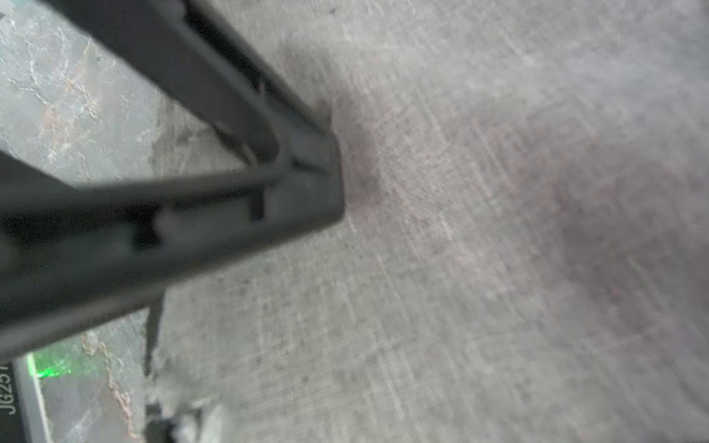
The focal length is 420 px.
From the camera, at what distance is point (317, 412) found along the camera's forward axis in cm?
7.3

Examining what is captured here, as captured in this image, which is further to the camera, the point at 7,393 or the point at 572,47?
the point at 7,393

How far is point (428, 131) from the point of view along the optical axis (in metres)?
0.086

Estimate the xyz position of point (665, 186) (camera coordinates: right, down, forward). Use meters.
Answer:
(0.050, -0.005, 0.070)

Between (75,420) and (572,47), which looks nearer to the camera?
(572,47)

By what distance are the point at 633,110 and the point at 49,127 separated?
9.45 inches

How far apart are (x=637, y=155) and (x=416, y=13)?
0.056 m

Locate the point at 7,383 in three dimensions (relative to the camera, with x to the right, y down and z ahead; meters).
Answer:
(-0.125, 0.055, 0.147)

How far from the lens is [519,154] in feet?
0.258

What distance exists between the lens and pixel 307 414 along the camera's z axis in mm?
74

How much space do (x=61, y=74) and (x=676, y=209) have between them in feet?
0.874

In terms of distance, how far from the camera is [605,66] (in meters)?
0.081

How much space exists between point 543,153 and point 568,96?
0.039 ft

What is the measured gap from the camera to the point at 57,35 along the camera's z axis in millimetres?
236

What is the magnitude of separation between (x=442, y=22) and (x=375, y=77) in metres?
0.020

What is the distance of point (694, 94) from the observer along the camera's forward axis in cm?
7.4

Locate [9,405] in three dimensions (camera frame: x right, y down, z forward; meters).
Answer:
(-0.121, 0.060, 0.143)

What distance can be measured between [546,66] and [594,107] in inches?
0.51

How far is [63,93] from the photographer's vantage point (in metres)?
0.211

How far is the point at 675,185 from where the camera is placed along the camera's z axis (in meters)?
0.069
